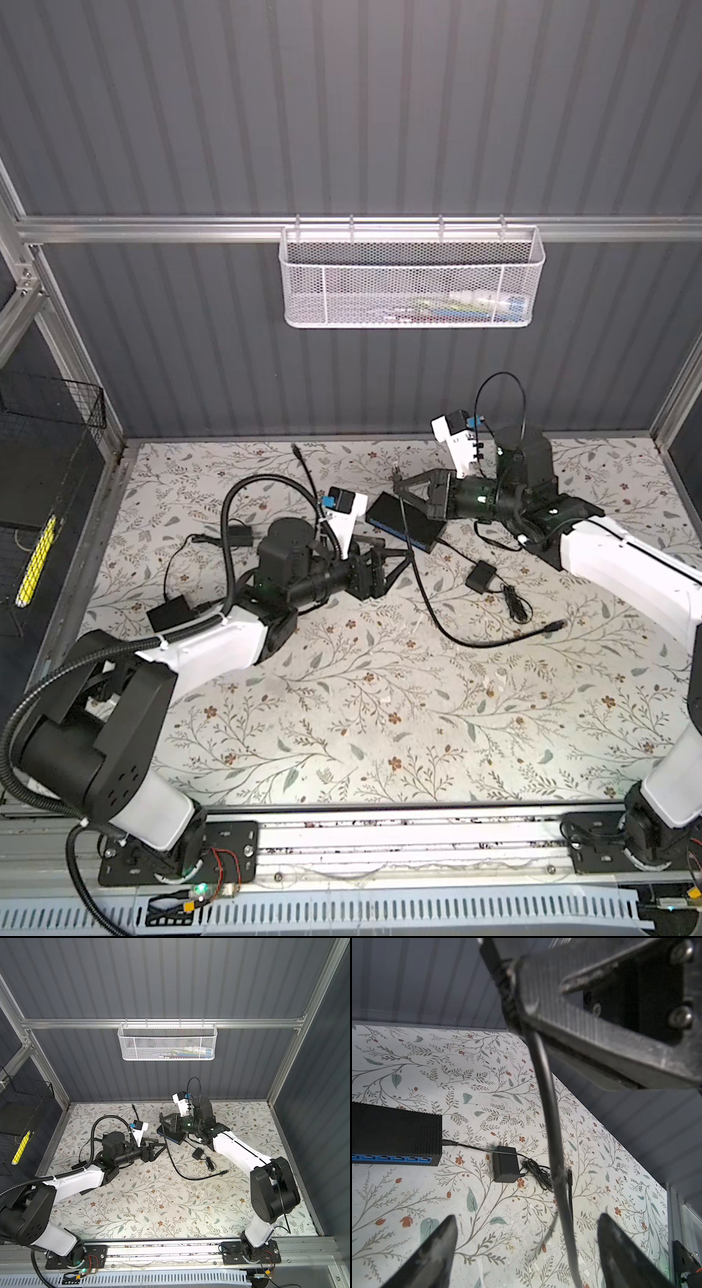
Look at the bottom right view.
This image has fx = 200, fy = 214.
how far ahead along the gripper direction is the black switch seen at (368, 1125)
The gripper's remaining advance to be level with the black switch seen at (368, 1125) is 5.6 inches.
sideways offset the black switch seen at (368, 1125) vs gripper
The arm's lateral step to align the jaws with the black switch seen at (368, 1125) is 7.3 inches left.
